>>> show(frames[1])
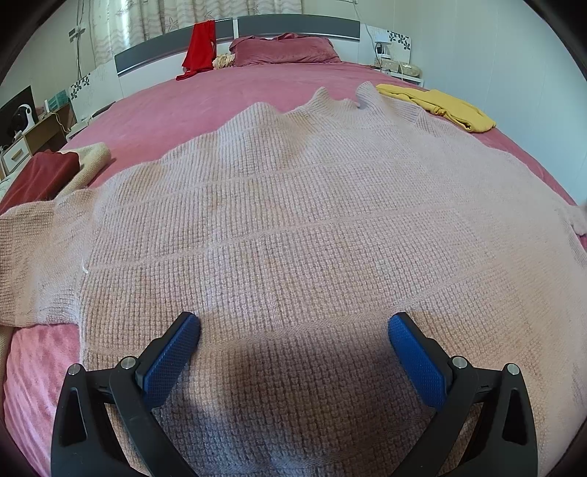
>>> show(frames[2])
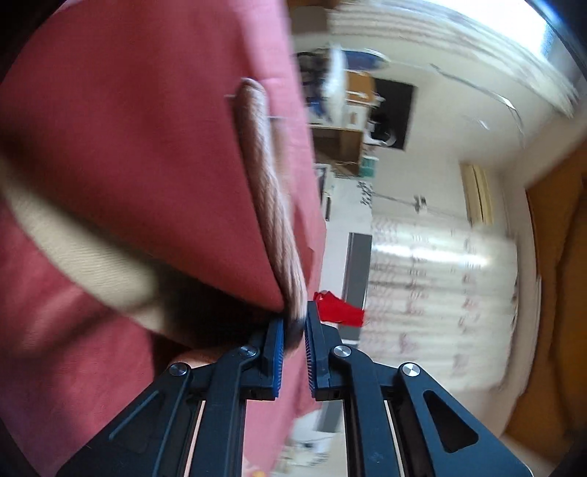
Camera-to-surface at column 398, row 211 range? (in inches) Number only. 84.0
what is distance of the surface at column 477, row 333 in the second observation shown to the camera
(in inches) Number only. 65.7
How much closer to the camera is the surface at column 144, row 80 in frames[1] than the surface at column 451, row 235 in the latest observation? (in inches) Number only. 36.2
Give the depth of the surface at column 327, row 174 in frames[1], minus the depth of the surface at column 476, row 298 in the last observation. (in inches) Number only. -64.2
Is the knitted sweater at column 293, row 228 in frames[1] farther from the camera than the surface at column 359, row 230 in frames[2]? no
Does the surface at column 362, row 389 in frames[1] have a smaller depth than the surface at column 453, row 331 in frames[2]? yes
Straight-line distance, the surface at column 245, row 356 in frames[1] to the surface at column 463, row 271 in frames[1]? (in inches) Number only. 5.0
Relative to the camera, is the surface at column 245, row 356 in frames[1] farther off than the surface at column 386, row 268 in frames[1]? no
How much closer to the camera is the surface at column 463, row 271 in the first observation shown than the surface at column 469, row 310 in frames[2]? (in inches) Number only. 65.0
